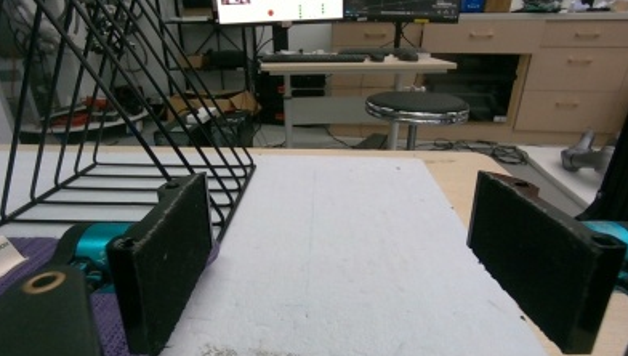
Distance from camera: which is greater, pixel 406,257 or pixel 561,138?
A: pixel 561,138 B: pixel 406,257
Answer: A
What distance separates pixel 583,119 from the camera?
A: 417 cm B: 231 cm
Answer: B
camera to pixel 620,201 distance pls
A: 462 cm B: 92 cm C: 270 cm D: 158 cm
Answer: B
What's the camera's distance to pixel 220,90?
A: 190 cm B: 490 cm C: 305 cm D: 786 cm
Answer: C
Depth of pixel 191,50 from the viewer?
A: 80 cm B: 616 cm C: 312 cm D: 158 cm
Answer: C
What's the distance to pixel 271,45 from the camera position?
A: 296 cm B: 203 cm
Answer: A
Please give distance of pixel 620,201 from pixel 583,119.
A: 174 cm B: 285 cm
Answer: A
